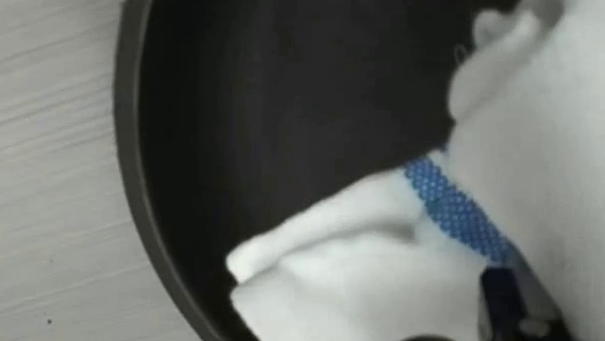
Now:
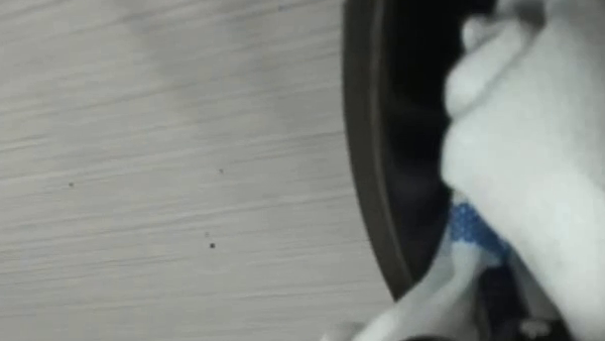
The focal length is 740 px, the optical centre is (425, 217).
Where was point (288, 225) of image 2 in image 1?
[104, 298]
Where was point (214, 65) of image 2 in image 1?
[30, 187]
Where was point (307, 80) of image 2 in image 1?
[102, 189]
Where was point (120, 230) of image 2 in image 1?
out of view
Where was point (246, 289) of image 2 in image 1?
out of view
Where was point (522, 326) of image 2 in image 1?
on the gripper
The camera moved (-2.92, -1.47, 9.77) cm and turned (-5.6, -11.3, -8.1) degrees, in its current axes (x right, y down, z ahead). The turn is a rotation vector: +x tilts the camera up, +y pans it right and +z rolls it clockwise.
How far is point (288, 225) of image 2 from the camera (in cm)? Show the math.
In image 1: (104, 298)
Lens distortion: small
With the camera's turn undone = (104, 298) rotated by (5.6, 11.3, 8.1) degrees = (263, 190)
Parallax in y = 190 - 225 = -35 px
Pixels from centre = 190 - 217 = -27 px
Depth = (focal length * move down - pixels from centre * move ahead) / parallax = (740 * (-1.47) - (-27) * 9.77) / (-35) = (-1087.8 - (-263.79)) / (-35) = -824.01 / (-35) = 23.5 cm
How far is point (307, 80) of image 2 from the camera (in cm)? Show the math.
In image 1: (102, 189)
Lens distortion: small
With the camera's turn undone = (102, 189) rotated by (5.6, 11.3, 8.1) degrees = (273, 87)
Parallax in x = 273 - 307 = -34 px
Pixels from centre = 273 - 425 = -152 px
Depth = (focal length * move right - pixels from centre * move ahead) / parallax = (740 * (-2.92) - (-152) * 9.77) / (-34) = (-2160.8 - (-1485.04)) / (-34) = -675.76 / (-34) = 19.9 cm
